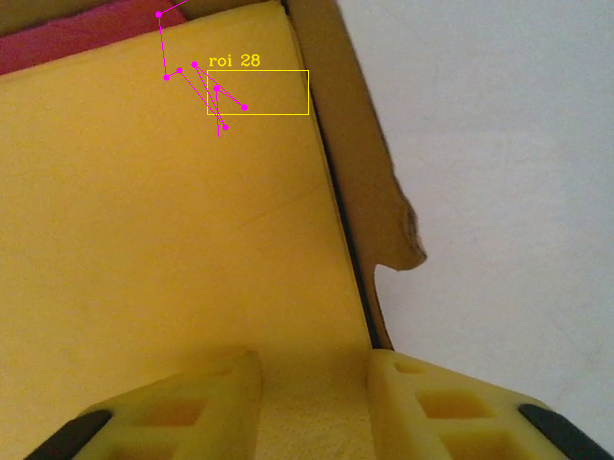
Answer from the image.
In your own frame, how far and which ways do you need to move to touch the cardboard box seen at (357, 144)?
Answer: Right by 7mm, then up by 57mm, then back by 3mm
